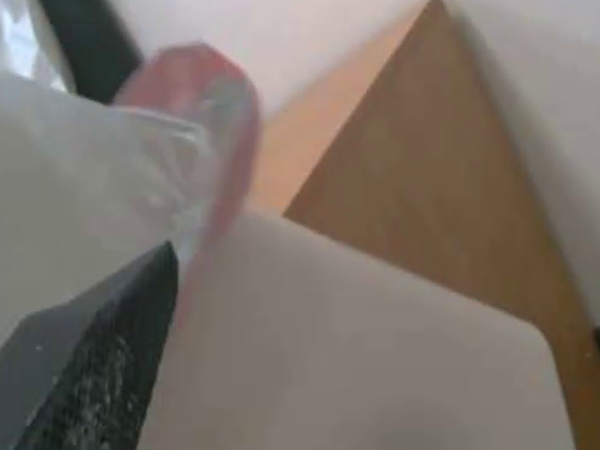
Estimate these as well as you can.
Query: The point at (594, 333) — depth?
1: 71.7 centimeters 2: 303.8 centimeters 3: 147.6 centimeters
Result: 1
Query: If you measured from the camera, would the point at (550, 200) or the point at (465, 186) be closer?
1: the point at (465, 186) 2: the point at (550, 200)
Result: 1
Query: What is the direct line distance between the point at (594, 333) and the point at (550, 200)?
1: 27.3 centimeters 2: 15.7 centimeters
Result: 2
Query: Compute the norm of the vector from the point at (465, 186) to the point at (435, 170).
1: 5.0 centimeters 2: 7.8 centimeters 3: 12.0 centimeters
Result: 1
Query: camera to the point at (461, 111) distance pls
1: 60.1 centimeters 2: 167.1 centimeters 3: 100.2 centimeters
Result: 1
